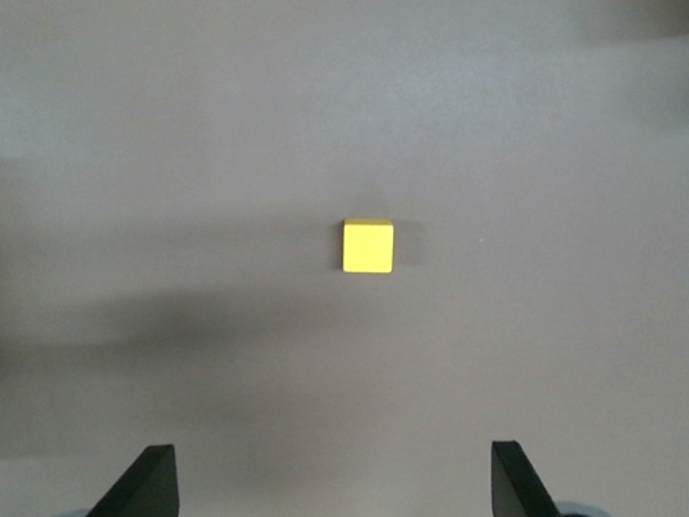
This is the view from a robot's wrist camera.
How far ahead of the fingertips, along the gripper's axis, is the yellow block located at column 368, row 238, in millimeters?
385
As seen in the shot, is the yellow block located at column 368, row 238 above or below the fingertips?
above
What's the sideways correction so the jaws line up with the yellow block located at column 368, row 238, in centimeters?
right 1.3
